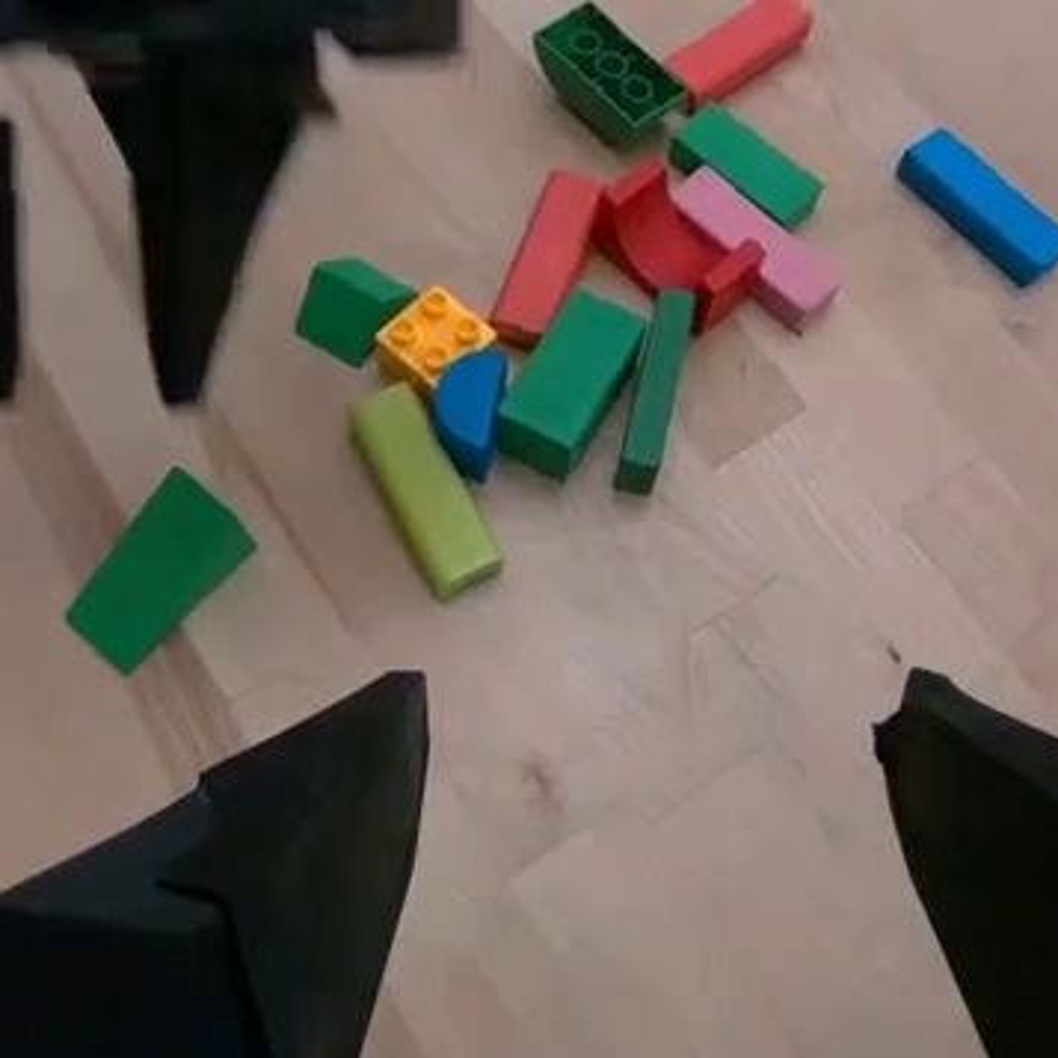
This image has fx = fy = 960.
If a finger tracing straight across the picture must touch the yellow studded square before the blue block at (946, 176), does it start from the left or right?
left

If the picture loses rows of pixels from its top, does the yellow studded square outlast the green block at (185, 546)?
no

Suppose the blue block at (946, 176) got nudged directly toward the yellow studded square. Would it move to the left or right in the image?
left

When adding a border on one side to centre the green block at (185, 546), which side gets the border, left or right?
left

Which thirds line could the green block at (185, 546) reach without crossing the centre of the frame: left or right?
left

